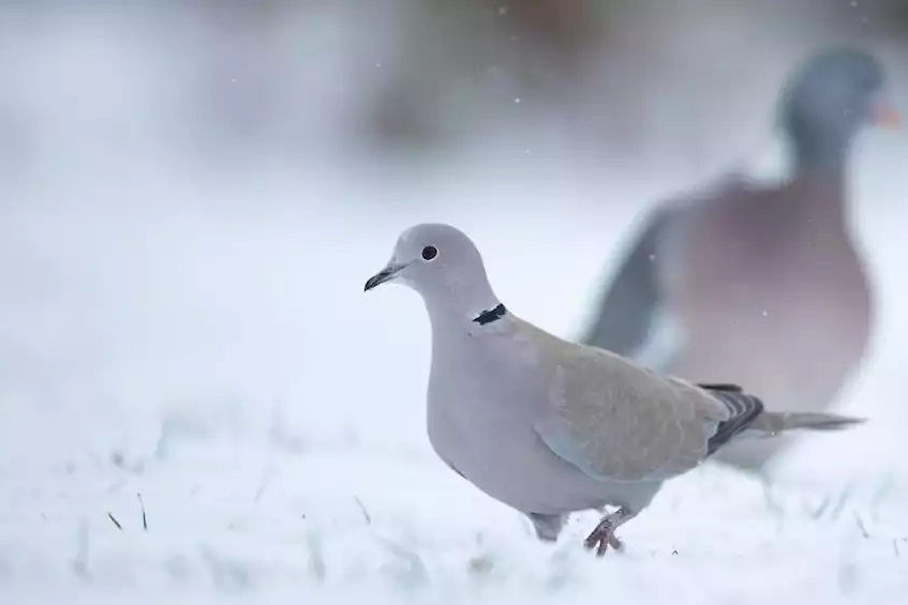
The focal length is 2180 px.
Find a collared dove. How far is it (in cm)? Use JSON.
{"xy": [557, 401], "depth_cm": 130.3}
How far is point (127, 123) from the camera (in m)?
1.896
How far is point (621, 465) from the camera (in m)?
1.321
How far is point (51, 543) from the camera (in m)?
1.294
